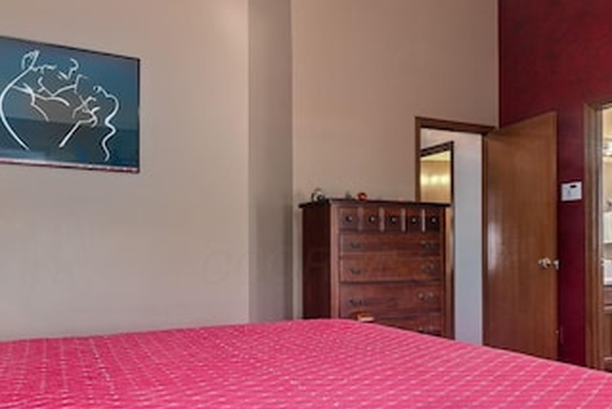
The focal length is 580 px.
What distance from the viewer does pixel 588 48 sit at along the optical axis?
416cm

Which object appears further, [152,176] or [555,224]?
[555,224]

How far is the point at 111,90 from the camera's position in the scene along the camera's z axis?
3176 mm

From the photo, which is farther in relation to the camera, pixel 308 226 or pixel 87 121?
pixel 308 226

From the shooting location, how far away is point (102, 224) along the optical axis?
10.2 ft

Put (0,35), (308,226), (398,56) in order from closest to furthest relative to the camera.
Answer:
(0,35) < (308,226) < (398,56)

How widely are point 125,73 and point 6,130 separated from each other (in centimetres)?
66

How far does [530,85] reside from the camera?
456cm

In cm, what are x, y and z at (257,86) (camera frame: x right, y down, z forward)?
(-29, -70, 363)

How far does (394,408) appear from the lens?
1.01 metres

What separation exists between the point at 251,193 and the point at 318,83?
3.25ft

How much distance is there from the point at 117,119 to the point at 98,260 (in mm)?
753

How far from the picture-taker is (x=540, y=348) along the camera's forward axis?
164 inches

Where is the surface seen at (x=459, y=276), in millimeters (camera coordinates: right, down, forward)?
(1328, 628, 4955)

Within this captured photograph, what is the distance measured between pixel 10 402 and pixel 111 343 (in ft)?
2.41

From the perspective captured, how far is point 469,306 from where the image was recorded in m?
4.91

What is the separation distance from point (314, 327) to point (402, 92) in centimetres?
274

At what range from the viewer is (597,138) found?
410 cm

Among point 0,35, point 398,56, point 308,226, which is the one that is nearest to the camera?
point 0,35

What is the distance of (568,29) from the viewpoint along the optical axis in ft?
14.1

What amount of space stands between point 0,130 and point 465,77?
10.8 ft

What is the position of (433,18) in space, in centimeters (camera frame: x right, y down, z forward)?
(96, -138, 454)

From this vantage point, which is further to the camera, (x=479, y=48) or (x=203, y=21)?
(x=479, y=48)
